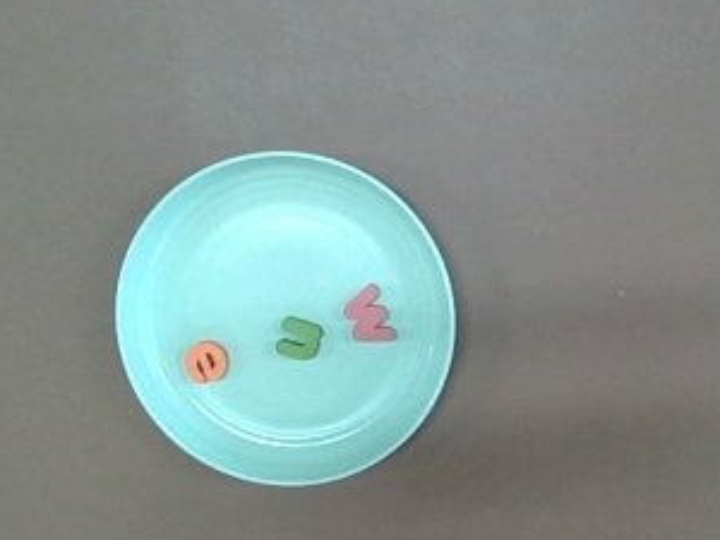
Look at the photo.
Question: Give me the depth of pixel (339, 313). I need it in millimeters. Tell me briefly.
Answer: Close to 562 mm.

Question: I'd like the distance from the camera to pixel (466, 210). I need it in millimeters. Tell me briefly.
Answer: It's 550 mm away.

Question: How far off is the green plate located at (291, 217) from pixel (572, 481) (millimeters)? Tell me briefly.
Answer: About 235 mm apart.

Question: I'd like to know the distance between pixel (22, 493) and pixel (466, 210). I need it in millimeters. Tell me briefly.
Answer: Just about 334 mm.

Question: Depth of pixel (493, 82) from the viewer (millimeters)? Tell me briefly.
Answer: 539 mm or so.

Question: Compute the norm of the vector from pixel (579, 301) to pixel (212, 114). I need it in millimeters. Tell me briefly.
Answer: I'd say 244 mm.

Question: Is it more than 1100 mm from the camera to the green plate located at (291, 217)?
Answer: No.

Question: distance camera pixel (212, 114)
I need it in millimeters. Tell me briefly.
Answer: The camera is 561 mm from pixel (212, 114).

